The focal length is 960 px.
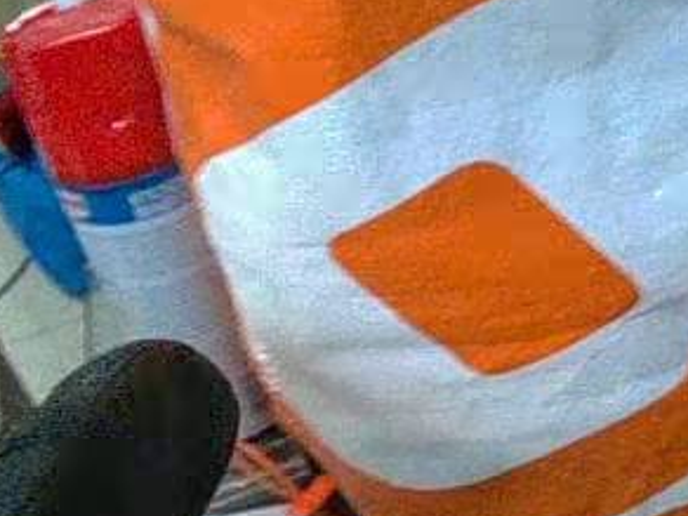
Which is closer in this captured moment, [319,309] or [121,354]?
[121,354]

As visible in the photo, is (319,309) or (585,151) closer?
(585,151)

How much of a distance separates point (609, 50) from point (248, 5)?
0.08m

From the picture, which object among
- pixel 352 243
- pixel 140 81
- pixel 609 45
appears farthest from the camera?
pixel 140 81

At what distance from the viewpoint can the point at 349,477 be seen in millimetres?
295

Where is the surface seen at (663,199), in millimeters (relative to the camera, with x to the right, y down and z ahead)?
(78, -14, 230)

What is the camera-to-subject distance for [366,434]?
0.28 m

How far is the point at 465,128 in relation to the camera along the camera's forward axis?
8.74 inches

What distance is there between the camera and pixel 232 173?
0.819 ft

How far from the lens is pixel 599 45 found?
0.21 meters

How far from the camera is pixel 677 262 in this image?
0.779 feet

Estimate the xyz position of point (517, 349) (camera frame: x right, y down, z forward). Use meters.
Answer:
(0.045, 0.024, 0.246)

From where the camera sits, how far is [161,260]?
35.9 centimetres

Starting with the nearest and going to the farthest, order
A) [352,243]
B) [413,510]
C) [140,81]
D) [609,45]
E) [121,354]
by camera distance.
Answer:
[121,354] < [609,45] < [352,243] < [413,510] < [140,81]

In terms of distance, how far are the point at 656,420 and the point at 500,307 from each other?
6.2 centimetres

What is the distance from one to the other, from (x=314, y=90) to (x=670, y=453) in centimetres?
14.6

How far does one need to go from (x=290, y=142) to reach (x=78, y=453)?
0.17 metres

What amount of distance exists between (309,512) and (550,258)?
195 millimetres

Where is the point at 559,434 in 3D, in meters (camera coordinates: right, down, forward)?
(0.060, 0.049, 0.260)

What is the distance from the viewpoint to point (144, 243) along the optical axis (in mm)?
356

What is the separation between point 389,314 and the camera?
247mm

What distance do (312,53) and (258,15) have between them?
0.59 inches

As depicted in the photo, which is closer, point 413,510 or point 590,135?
point 590,135
